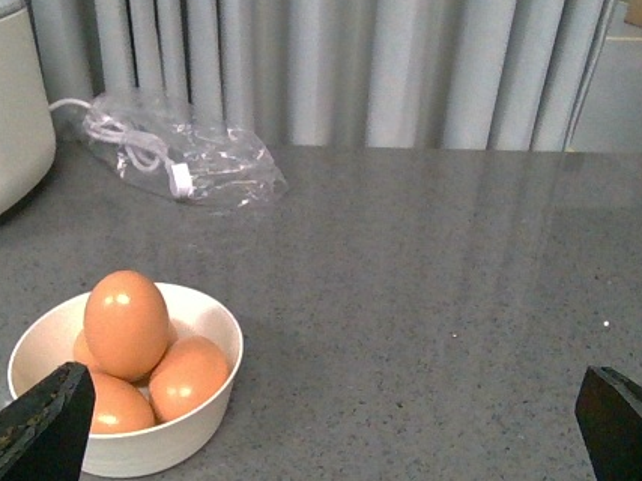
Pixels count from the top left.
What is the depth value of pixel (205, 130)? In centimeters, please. Maybe 60.0 cm.
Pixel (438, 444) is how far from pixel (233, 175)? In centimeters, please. Somewhere around 32.9 cm.
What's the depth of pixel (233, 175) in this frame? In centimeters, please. It's roughly 56.3 cm from the lens.
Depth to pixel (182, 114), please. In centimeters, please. Somewhere near 65.4 cm.
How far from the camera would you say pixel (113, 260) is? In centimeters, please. Its depth is about 46.7 cm.
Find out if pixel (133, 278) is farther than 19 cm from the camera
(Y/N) Y
